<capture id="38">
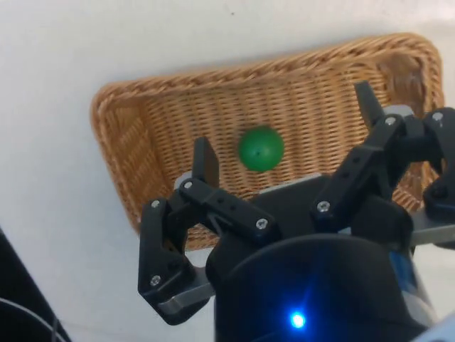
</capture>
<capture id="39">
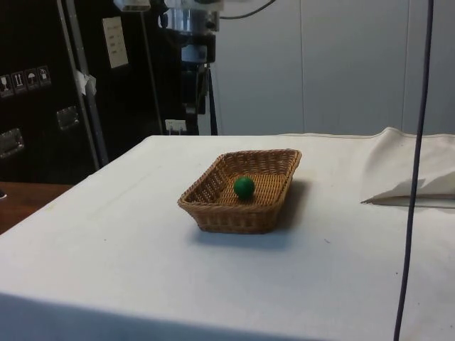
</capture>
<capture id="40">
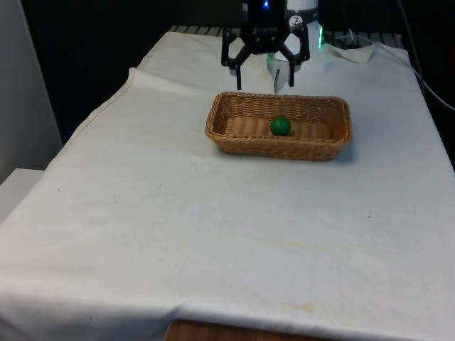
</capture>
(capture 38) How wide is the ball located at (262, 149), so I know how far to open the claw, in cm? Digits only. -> 4
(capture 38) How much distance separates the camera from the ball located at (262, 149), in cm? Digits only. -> 41
